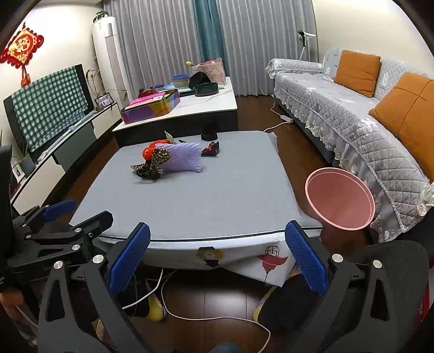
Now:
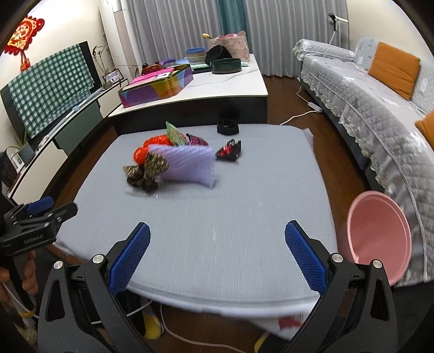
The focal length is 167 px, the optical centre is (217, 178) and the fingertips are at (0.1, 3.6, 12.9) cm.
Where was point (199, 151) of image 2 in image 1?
[191, 145]
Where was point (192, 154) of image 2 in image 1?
[186, 147]
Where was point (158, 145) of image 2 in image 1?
[162, 144]
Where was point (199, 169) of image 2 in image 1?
[190, 159]
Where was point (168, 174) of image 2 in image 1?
[168, 165]
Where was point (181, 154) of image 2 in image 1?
[179, 148]
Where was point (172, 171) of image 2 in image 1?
[171, 162]
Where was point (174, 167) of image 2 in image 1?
[173, 159]
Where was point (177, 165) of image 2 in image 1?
[175, 156]
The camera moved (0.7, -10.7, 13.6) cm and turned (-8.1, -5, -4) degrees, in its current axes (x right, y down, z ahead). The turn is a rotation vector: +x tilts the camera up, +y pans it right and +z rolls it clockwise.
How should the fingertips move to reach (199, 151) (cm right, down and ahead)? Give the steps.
Match in image 1: (191, 145)
Lens distortion: small
Corrected for the turn = (191, 145) rotated by (8.1, 5, 4) degrees = (208, 119)
Parallax in y = 119 - 151 = -32 px
Pixels from centre = 119 - 178 = -59 px
Depth = (focal length * move down - pixels from centre * move ahead) / parallax = (167 * (-10.7) - (-59) * 13.6) / (-32) = (-1786.9 - (-802.4)) / (-32) = -984.5 / (-32) = 30.8 cm
Right of the camera = (x - centre x) * depth / focal length = (199 - 217) * 30.8 / 167 = -3.3 cm
Down from the camera = (y - centre y) * depth / focal length = (151 - 178) * 30.8 / 167 = -5.0 cm
From the fingertips = (right, down, depth) - fingertips = (-3.3, -5.0, 30.8) - (0.1, 3.6, 12.9) = (-3.4, -8.6, 17.9) cm
Would the fingertips close on that exact spot? no
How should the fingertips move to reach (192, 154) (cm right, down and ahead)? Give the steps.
Match in image 1: (186, 147)
Lens distortion: small
Corrected for the turn = (186, 147) rotated by (8.1, 5, 4) degrees = (203, 121)
Parallax in y = 121 - 154 = -33 px
Pixels from centre = 121 - 178 = -57 px
Depth = (focal length * move down - pixels from centre * move ahead) / parallax = (167 * (-10.7) - (-57) * 13.6) / (-33) = (-1786.9 - (-775.2)) / (-33) = -1011.7 / (-33) = 30.7 cm
Right of the camera = (x - centre x) * depth / focal length = (192 - 217) * 30.7 / 167 = -4.6 cm
Down from the camera = (y - centre y) * depth / focal length = (154 - 178) * 30.7 / 167 = -4.4 cm
From the fingertips = (right, down, depth) - fingertips = (-4.6, -4.4, 30.7) - (0.1, 3.6, 12.9) = (-4.7, -8.0, 17.8) cm
Would the fingertips close on that exact spot? no
